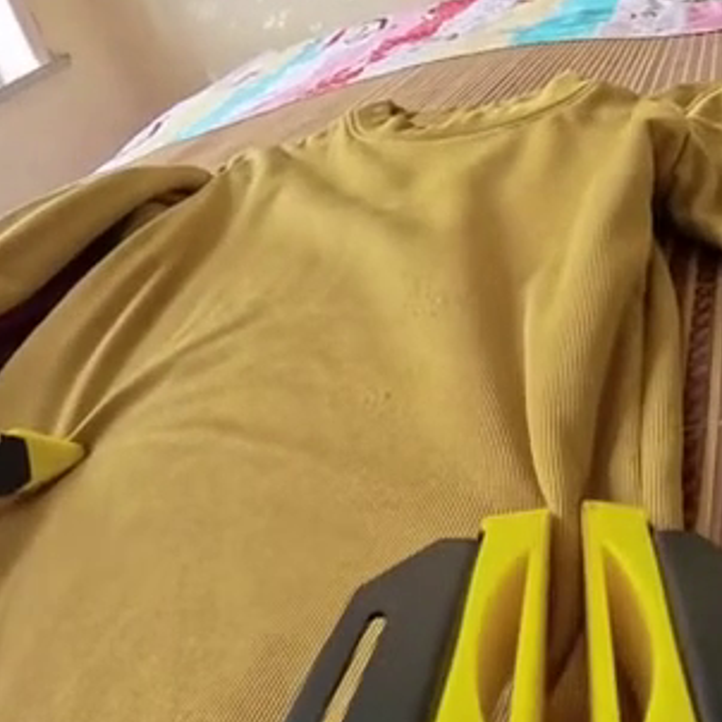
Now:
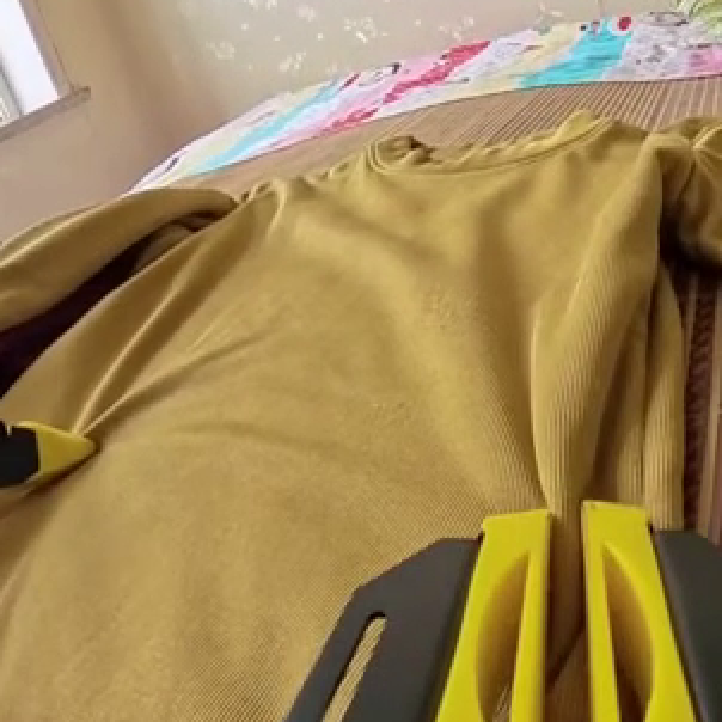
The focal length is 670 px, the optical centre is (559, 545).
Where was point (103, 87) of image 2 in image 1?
[84, 52]
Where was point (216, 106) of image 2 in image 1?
[198, 67]
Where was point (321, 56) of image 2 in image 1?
[306, 13]
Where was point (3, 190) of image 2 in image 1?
out of view
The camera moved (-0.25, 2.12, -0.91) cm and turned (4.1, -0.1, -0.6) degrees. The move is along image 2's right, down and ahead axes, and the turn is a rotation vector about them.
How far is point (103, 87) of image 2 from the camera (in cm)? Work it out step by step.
Same point in image 1: (84, 52)
Lens distortion: too large to triangulate
Estimated depth ~ 138.9 cm
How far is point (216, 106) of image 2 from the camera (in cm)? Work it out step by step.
Same point in image 1: (198, 67)
Lens distortion: too large to triangulate
Estimated depth ~ 155.9 cm
